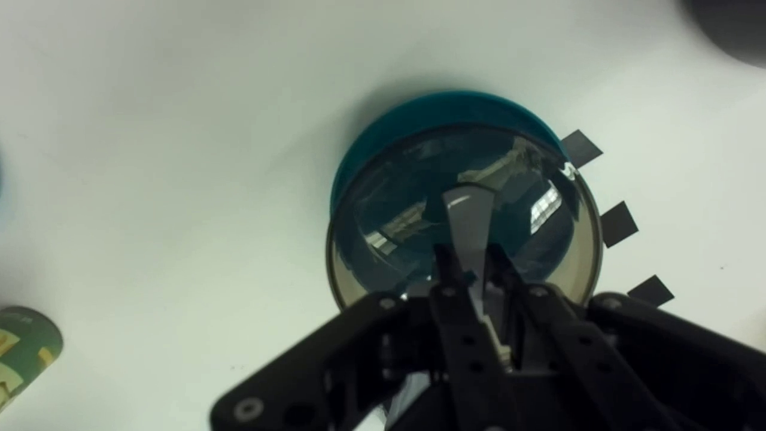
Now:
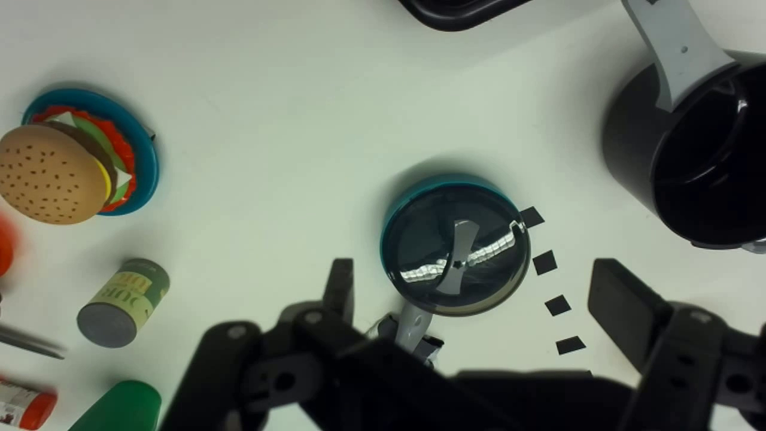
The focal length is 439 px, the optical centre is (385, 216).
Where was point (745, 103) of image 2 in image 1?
out of view
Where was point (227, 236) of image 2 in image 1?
[119, 255]
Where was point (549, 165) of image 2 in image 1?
[600, 54]
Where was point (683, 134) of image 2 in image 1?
out of view
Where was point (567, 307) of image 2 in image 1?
[671, 302]
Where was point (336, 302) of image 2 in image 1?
on the gripper
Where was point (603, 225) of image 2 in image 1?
[715, 150]
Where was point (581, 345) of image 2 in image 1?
hidden
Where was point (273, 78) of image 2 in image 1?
out of view
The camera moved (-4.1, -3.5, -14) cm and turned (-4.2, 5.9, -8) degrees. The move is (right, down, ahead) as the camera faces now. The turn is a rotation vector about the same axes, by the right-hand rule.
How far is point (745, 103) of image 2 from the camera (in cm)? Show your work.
Match in image 1: out of view, so can't triangulate
Depth by eye ~ 30.5 cm
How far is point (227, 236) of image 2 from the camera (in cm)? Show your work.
Match in image 1: (119, 255)
Lens distortion: small
With the camera's turn undone = (119, 255) rotated by (4.2, -5.9, 8) degrees = (52, 181)
Disparity in x = 52 - 227 = -175 px
Pixels from centre = 52 - 385 = -333 px
Depth = (focal length * move right - pixels from centre * move ahead) / disparity = (439 * (-4.1) - (-333) * (-14)) / (-175) = (-1799.9 - 4662) / (-175) = -6461.9 / (-175) = 36.9 cm
